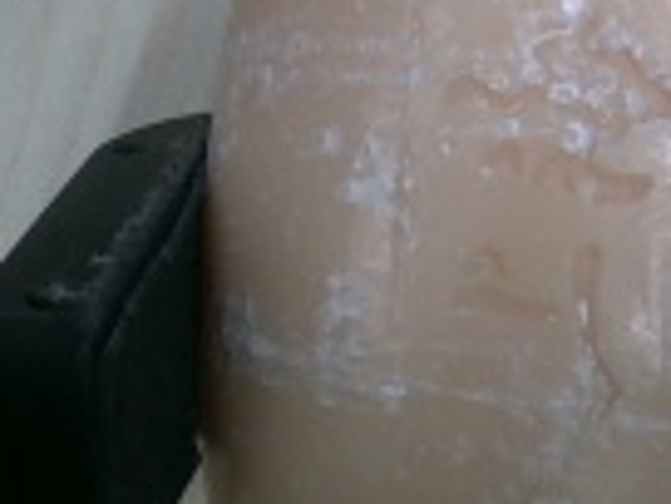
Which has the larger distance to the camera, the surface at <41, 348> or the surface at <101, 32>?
The surface at <101, 32>.
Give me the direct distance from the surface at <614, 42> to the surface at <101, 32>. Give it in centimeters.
Roughly 8.5 centimeters.
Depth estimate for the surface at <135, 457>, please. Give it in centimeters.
Roughly 7.6 centimeters.
